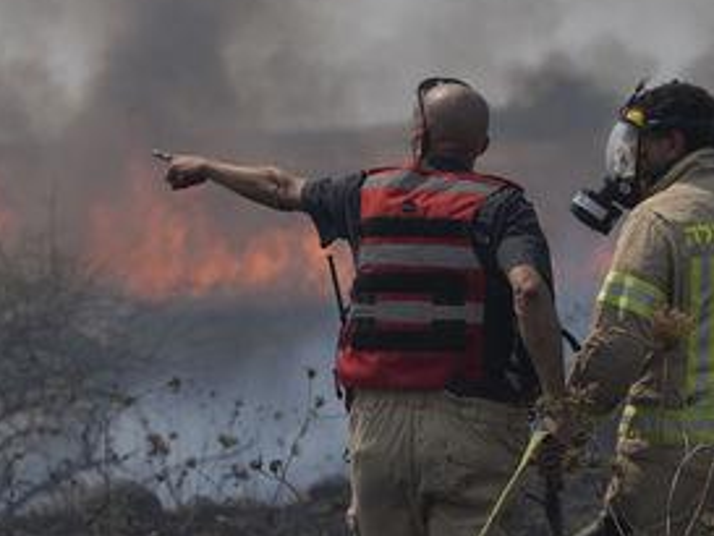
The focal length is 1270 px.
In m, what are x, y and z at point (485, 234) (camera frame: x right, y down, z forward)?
(0.41, -0.11, 4.05)

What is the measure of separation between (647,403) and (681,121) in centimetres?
98

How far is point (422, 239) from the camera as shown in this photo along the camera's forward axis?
4.11 meters

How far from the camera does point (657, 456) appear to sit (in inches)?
160

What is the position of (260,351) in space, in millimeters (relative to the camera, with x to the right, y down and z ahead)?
(-1468, 1287, 19489)

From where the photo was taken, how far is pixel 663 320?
282cm

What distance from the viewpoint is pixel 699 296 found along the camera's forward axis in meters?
4.05

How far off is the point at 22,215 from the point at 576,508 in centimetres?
1212

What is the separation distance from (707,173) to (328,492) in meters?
5.68

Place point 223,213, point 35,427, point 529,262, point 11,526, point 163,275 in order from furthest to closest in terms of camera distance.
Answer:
point 223,213 > point 163,275 > point 35,427 > point 11,526 > point 529,262

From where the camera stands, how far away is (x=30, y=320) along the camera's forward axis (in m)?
11.2

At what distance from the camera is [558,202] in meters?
20.7

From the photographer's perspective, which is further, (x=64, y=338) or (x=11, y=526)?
(x=64, y=338)

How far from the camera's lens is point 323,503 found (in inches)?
354

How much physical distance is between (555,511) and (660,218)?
1001 millimetres

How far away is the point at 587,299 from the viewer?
13.1 m

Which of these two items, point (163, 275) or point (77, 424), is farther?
point (163, 275)

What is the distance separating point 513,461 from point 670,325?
1385 millimetres

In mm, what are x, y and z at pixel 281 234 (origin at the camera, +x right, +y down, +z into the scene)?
(-1029, -462, 17500)

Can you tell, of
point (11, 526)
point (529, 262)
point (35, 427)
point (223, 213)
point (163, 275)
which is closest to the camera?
point (529, 262)

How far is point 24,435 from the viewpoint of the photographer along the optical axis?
9.99 meters

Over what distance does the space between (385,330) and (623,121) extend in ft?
3.62

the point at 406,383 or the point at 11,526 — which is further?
the point at 11,526
